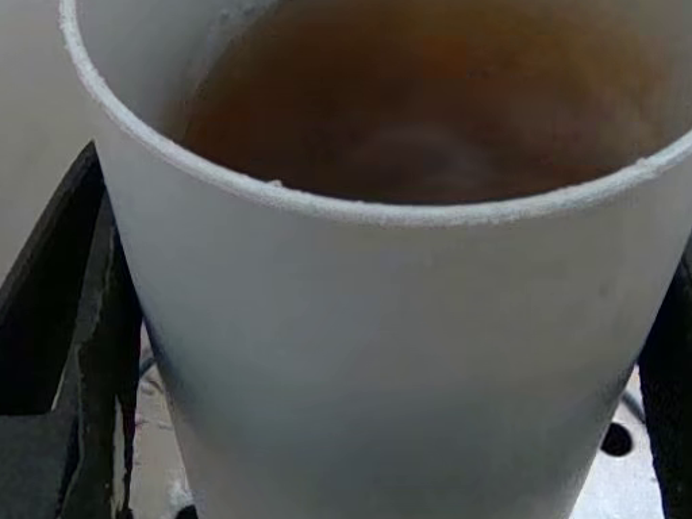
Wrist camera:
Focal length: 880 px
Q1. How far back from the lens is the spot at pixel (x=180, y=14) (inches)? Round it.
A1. 4

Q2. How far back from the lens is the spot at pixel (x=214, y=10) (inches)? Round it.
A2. 4

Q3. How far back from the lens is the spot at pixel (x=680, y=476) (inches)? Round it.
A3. 3

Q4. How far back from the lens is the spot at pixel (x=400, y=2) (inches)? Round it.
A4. 5

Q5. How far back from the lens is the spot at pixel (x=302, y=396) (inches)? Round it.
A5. 3

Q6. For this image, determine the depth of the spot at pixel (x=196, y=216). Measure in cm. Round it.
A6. 7

